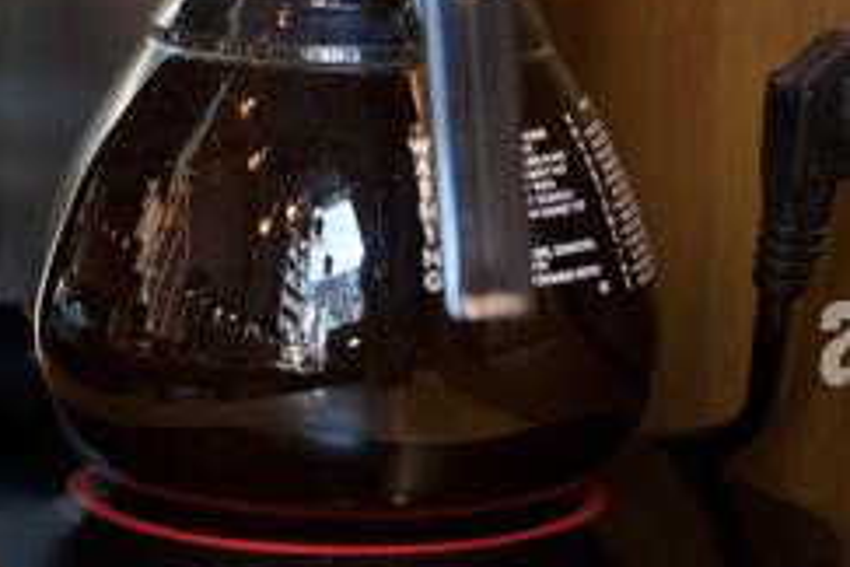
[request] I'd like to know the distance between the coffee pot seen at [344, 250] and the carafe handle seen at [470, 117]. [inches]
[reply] Roughly 3.6 inches.
